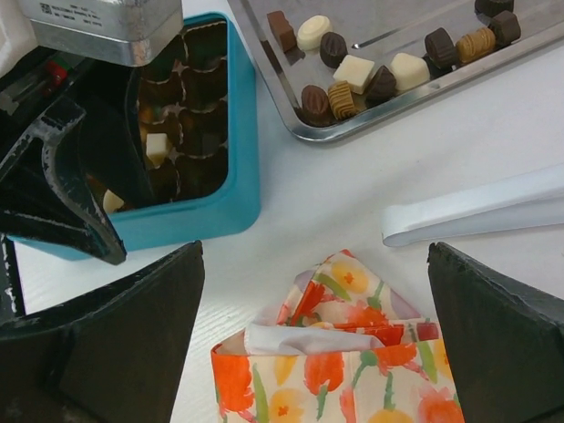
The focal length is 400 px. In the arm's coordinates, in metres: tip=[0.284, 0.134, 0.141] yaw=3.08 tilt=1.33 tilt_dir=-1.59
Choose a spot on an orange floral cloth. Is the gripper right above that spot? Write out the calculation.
Orange floral cloth: pixel (344, 350)
Where the gripper would land: (345, 308)
Error right in the image: about 0.001 m
Error up in the image: about -0.028 m
Image right, in the arm's axes = (cos(yaw), sin(yaw)) = (cos(3.08), sin(3.08)) = (-0.998, 0.062)
Image up, in the arm's axes = (-sin(yaw), cos(yaw)) = (-0.062, -0.998)
Move = error right * image right + error up * image up = 0.001 * (-0.998, 0.062) + (-0.028) * (-0.062, -0.998) = (0.001, 0.028) m
Target = tip + move = (0.284, 0.134) + (0.001, 0.028) = (0.285, 0.162) m
Length of the move = sqrt(0.001^2 + 0.028^2) = 0.028 m
Lined up (within 0.02 m)? 0.028 >= 0.02, so no
